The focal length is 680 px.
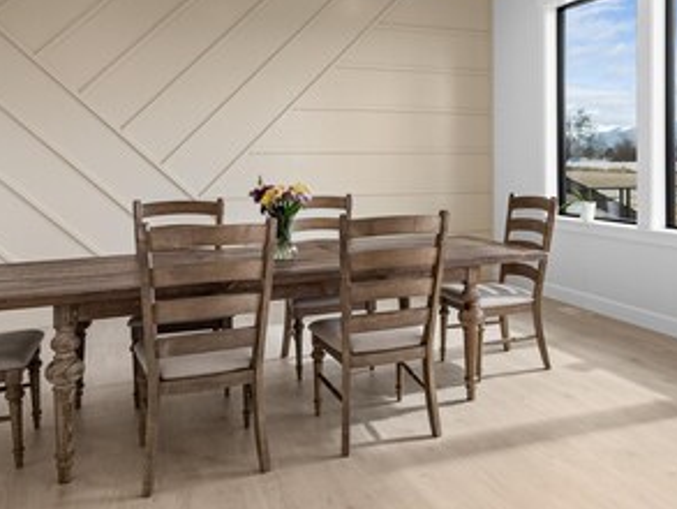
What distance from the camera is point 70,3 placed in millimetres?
5030

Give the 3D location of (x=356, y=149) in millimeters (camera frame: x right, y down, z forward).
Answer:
(178, -927, 5826)

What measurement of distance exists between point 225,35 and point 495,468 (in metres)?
4.01

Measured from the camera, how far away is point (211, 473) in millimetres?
2796

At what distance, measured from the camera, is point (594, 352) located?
3998mm

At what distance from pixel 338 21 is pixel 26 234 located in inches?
113

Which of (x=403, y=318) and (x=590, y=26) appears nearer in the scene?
(x=403, y=318)

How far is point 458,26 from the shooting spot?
5.98 m

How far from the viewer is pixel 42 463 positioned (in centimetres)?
296

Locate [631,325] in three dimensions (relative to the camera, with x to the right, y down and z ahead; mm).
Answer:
(2055, 487, 4578)

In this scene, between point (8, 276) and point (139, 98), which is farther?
point (139, 98)

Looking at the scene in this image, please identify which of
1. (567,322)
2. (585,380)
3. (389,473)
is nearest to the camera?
(389,473)

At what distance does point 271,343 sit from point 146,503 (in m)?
2.07

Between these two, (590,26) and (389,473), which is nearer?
(389,473)

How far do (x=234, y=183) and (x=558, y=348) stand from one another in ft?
9.35

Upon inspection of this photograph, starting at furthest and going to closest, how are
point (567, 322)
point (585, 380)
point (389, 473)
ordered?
1. point (567, 322)
2. point (585, 380)
3. point (389, 473)

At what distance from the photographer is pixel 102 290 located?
2699 mm

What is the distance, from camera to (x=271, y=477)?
107 inches

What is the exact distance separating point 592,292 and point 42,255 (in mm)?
4049

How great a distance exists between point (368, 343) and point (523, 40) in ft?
12.6

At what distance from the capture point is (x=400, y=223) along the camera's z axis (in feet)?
9.17

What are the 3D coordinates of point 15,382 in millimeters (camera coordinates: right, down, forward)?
(-1172, 451, 2780)

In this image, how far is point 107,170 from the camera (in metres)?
5.27
